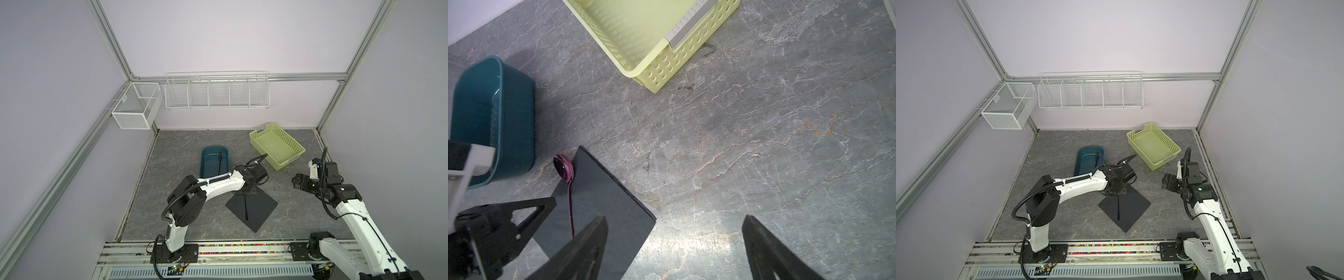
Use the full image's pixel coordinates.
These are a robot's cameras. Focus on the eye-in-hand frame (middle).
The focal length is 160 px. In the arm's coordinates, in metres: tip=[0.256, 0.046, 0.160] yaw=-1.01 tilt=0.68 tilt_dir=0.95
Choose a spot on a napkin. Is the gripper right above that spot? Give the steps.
Napkin: pixel (603, 193)
Spot straight below the gripper: (702, 186)
Offset right in the picture ≈ -0.174 m
Offset up in the picture ≈ -0.018 m
Picture right, in the arm's axes = (cos(yaw), sin(yaw)) = (cos(-1.01), sin(-1.01)) = (0.532, -0.847)
Picture up, in the arm's axes = (-sin(yaw), cos(yaw)) = (0.847, 0.532)
Move = offset right × picture right + offset up × picture up = -0.174 × (0.532, -0.847) + (-0.018) × (0.847, 0.532) = (-0.108, 0.138) m
Goal = tip + move = (0.256, 0.046) + (-0.108, 0.138) = (0.148, 0.184) m
Distance to move = √((-0.108)² + 0.138²) = 0.175 m
Lined up (within 0.02 m)? 0.175 ≥ 0.02, so no
